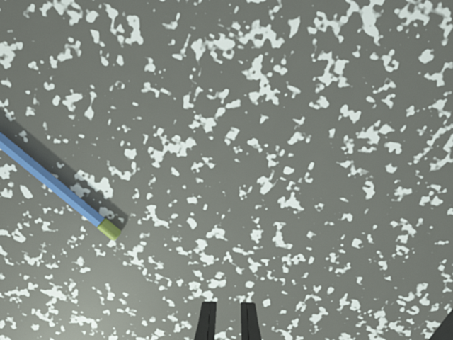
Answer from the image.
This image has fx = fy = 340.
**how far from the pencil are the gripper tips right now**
129 mm

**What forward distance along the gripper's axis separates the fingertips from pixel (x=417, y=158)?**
79 mm

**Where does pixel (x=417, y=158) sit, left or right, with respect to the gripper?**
right

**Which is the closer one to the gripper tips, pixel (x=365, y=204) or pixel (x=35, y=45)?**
pixel (x=365, y=204)

